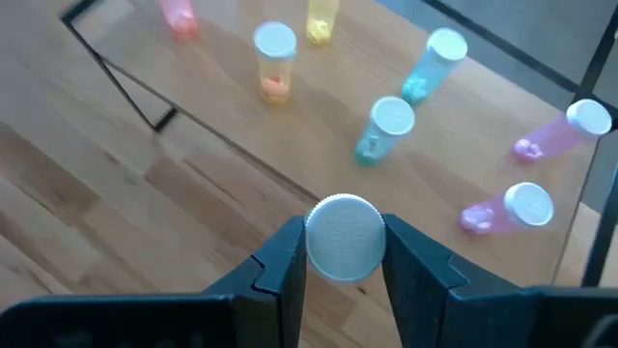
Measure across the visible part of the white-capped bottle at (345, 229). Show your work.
Actual span ≈ 2.7 cm
Edges: (345, 193), (345, 283)
Apparent span = 283 − 193 = 90 px
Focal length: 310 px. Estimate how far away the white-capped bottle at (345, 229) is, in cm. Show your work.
Depth = focal length × actual span ÷ apparent span = 310 × 2.7 ÷ 90 = 9.3 cm
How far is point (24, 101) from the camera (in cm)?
37.8
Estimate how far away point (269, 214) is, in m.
0.377
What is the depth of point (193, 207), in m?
0.367
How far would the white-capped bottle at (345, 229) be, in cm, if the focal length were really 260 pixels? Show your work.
Depth = focal length × actual span ÷ apparent span = 260 × 2.7 ÷ 90 = 7.8 cm
